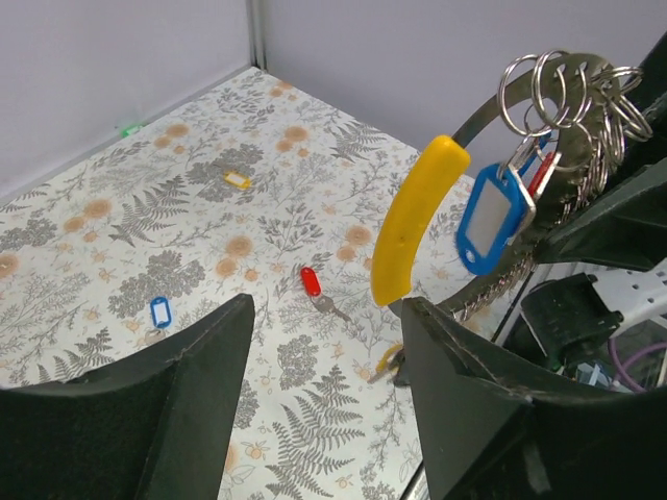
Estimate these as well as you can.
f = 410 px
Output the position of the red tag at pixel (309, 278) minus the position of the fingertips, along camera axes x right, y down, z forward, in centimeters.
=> (-3.5, 1.4, 42.5)
